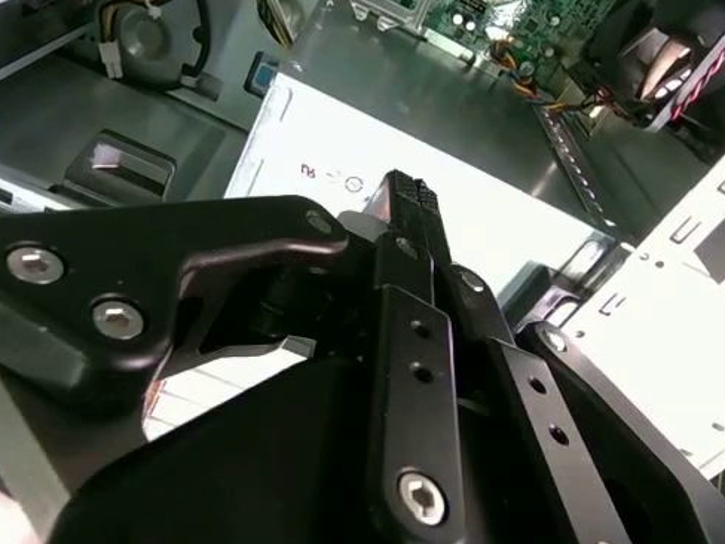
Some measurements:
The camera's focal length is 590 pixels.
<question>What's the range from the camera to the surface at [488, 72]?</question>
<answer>The depth is 323 mm.</answer>
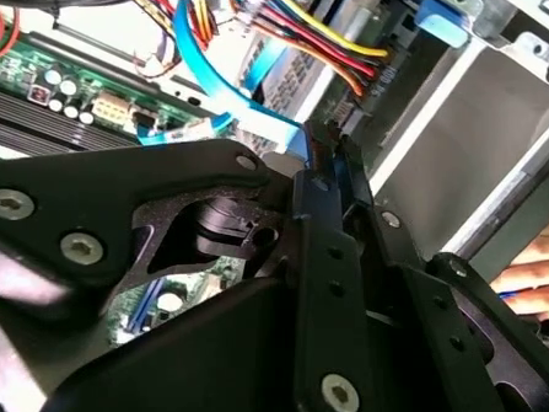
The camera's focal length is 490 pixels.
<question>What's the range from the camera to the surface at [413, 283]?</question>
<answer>The depth is 95 mm.</answer>
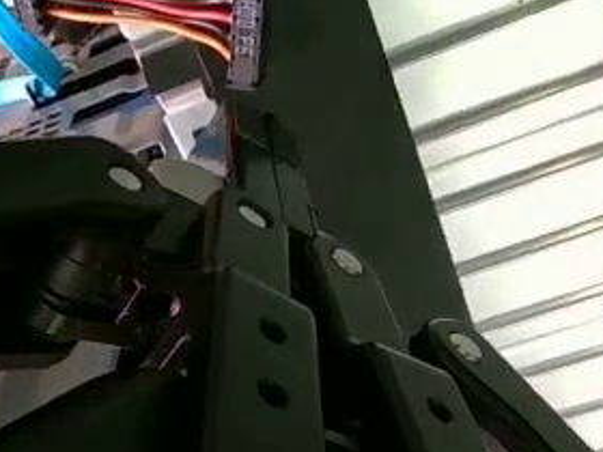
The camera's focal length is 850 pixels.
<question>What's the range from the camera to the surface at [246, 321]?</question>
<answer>The depth is 93 mm.</answer>
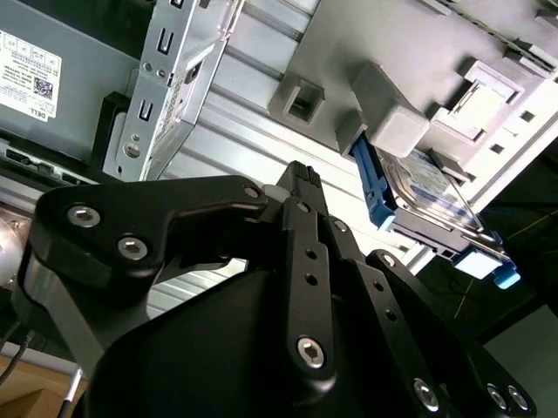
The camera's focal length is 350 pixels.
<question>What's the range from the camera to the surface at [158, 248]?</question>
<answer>The depth is 76 mm.</answer>
